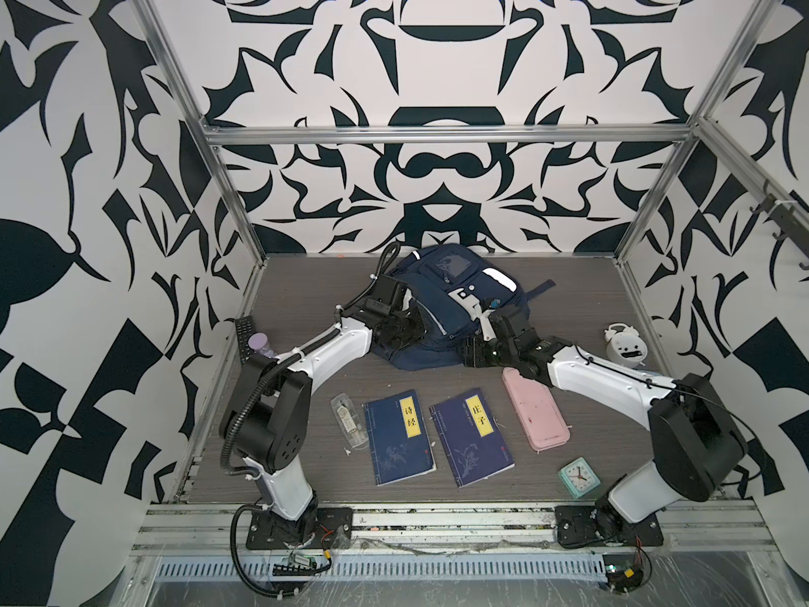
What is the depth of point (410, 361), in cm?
91.9
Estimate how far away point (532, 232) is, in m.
1.24
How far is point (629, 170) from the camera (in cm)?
105.6
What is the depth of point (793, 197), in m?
0.71
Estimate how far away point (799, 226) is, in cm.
66.0
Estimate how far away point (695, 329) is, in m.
0.96
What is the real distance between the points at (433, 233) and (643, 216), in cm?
63.2
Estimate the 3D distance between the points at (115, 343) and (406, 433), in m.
0.59
